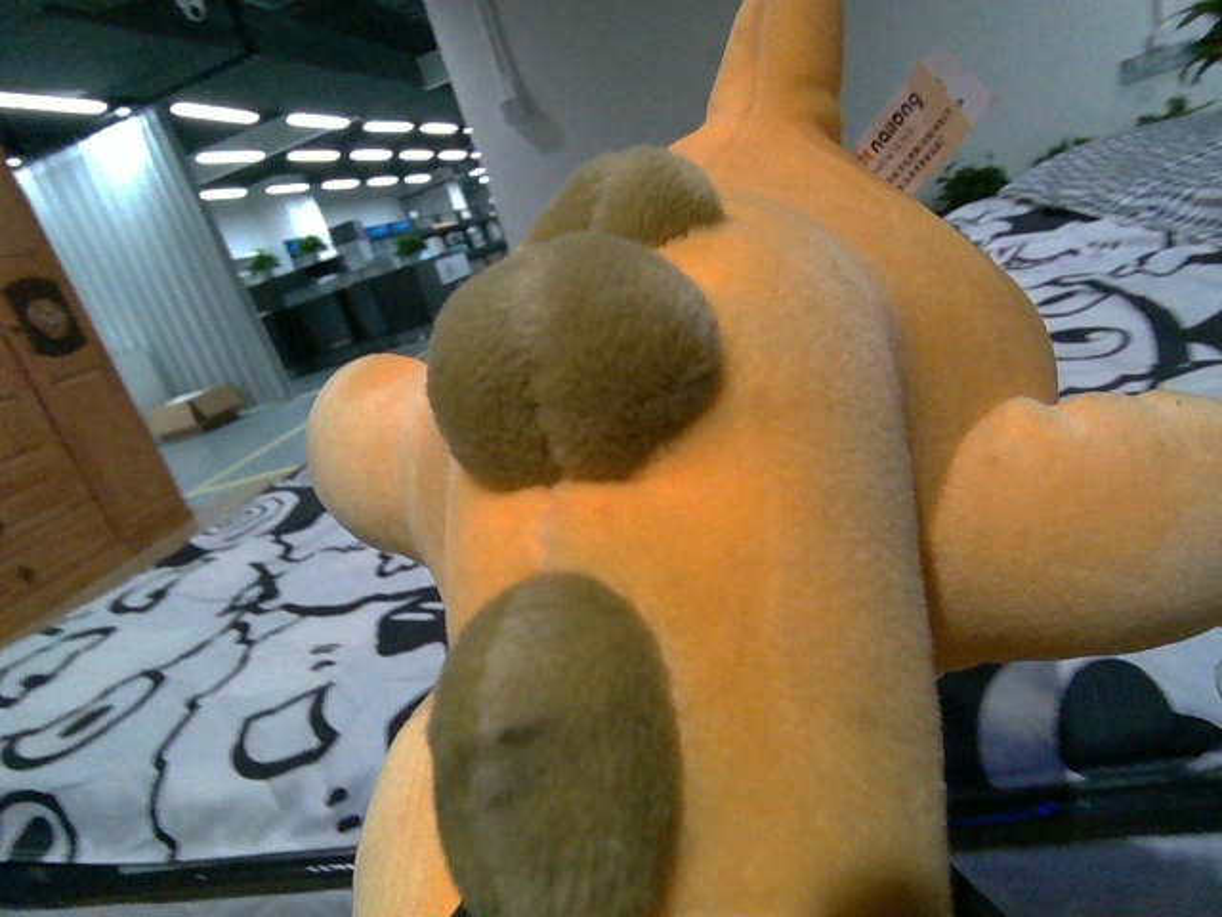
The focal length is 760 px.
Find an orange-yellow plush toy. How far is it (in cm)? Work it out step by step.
Pixel: (722, 482)
Opposite edges: (450, 300), (942, 819)
Apparent size = √((942 − 450)² + (819 − 300)²) = 715 px
Physical size ≈ 6.7 cm
Distance from the camera = focal length × physical size / apparent size = 760 × 6.7 / 715 = 7.1 cm
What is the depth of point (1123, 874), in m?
0.260
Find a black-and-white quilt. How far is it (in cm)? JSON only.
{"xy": [205, 715], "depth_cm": 47.8}
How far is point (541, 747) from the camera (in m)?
0.057
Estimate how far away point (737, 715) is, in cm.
6.3
